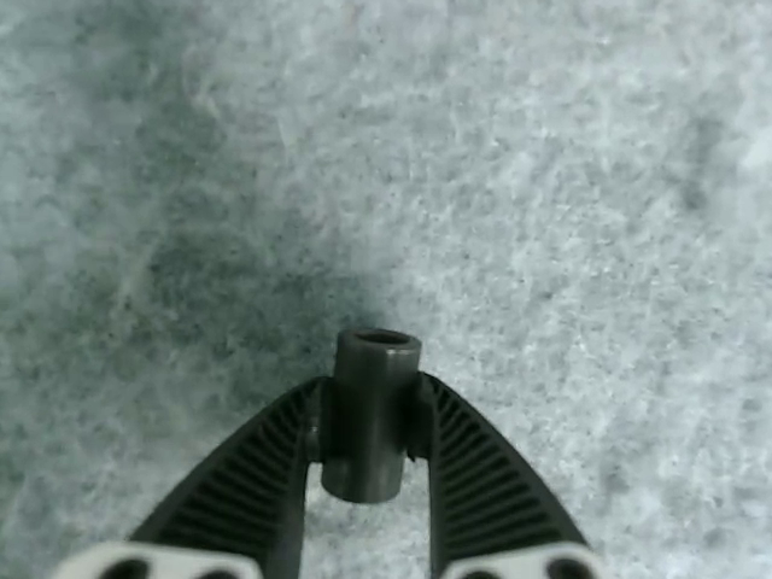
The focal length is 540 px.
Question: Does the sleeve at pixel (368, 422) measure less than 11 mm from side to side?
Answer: no

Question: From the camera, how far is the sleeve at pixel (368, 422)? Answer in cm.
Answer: ~11.6 cm

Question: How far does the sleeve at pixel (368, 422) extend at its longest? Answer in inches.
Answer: ~1.5 in

